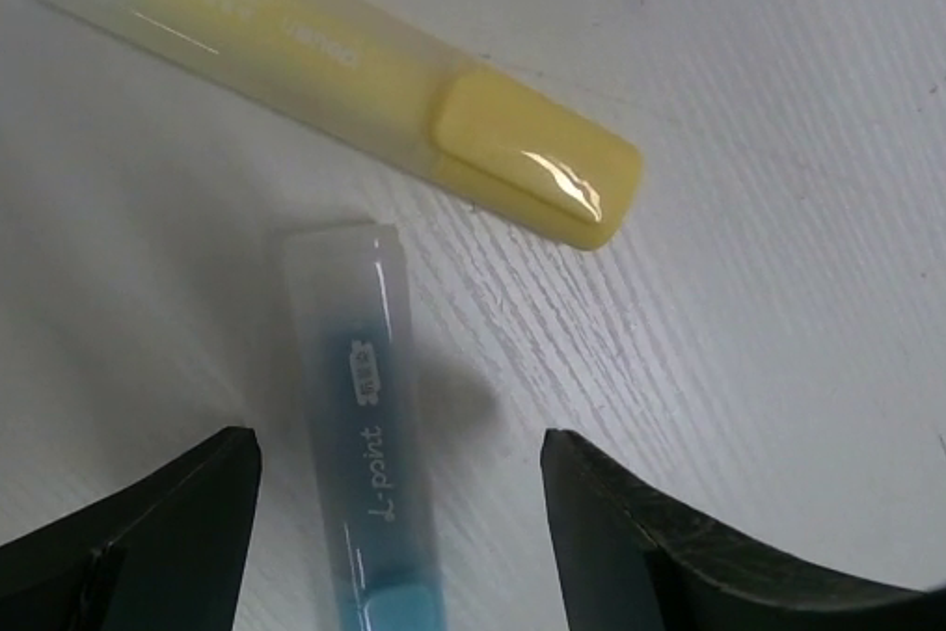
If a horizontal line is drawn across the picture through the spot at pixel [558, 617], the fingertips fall above it.
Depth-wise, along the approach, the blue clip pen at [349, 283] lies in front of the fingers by 18 millimeters.
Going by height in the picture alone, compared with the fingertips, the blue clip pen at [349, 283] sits higher.
